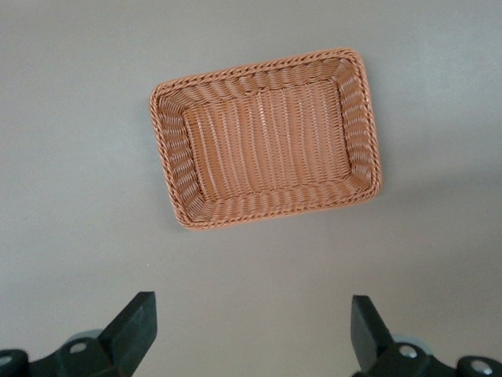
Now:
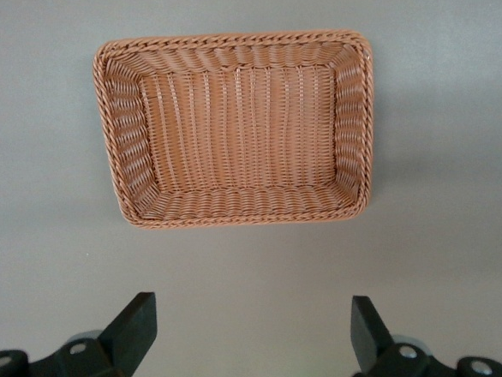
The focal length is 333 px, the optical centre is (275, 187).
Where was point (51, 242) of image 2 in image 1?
[119, 256]
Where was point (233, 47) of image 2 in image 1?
[253, 74]
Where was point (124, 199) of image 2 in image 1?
[178, 206]
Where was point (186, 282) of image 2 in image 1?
[233, 281]
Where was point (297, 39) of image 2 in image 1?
[302, 60]
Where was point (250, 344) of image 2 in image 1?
[296, 336]
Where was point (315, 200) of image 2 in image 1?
[336, 191]
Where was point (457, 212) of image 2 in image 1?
[466, 189]
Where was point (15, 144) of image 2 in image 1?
[90, 176]
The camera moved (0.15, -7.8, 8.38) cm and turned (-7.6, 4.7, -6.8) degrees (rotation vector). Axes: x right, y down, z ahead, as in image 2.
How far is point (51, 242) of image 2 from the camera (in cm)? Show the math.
Same point in image 1: (119, 256)
Lens distortion: small
With the camera's turn undone = (119, 256) rotated by (7.6, -4.7, 6.8) degrees = (82, 192)
Shift in y = 192 - 242 = -50 px
Pixels from centre = 192 - 187 = 5 px
Depth = (focal length * move down - pixels from centre * move ahead) / shift = (333 * (-7.8) - 5 * 8.38) / (-50) = (-2597.4 - 41.9) / (-50) = -2639.3 / (-50) = 52.8 cm
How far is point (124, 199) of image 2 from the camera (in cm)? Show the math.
Same point in image 1: (178, 206)
Lens distortion: small
With the camera's turn undone = (178, 206) rotated by (7.6, -4.7, 6.8) degrees = (148, 148)
Shift in y = 148 - 199 = -51 px
Pixels from centre = 148 - 187 = -39 px
Depth = (focal length * move down - pixels from centre * move ahead) / shift = (333 * (-7.8) - (-39) * 8.38) / (-51) = (-2597.4 - (-326.82)) / (-51) = -2270.58 / (-51) = 44.5 cm
